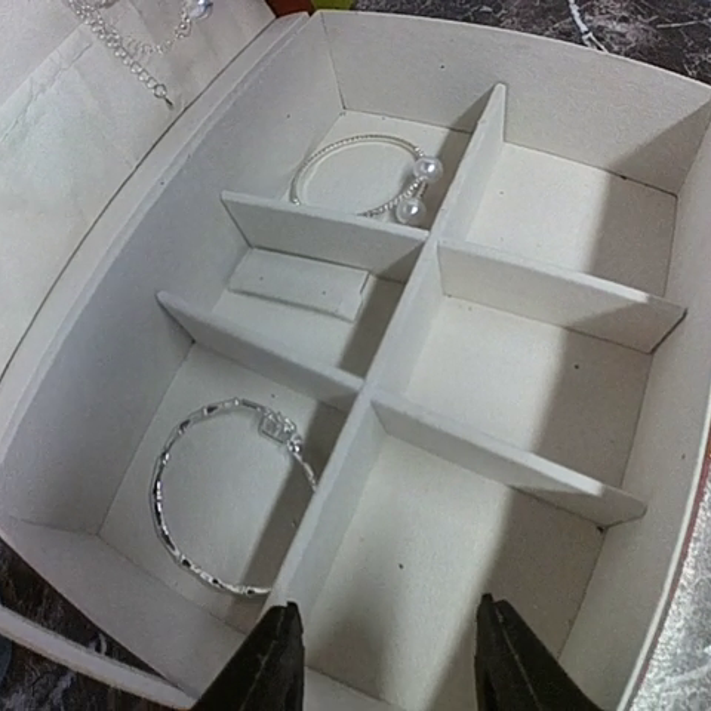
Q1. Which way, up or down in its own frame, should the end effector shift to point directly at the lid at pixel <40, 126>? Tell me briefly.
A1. The gripper should go up.

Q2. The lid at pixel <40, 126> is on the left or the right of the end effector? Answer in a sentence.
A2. To center on the lid at pixel <40, 126>, the arm must translate left.

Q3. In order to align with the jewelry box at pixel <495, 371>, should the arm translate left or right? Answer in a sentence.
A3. With the gripper as reference, the jewelry box at pixel <495, 371> sits to the right.

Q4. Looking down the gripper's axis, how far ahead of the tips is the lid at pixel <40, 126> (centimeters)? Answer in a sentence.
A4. The approach-axis offset between the TCP and the lid at pixel <40, 126> is 7.7 centimeters.

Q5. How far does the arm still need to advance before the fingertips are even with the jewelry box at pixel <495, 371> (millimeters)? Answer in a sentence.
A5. Ignoring sideways offset, the jewelry box at pixel <495, 371> is ahead of the fingertips along the gripper's pointing direction by 89 millimeters.

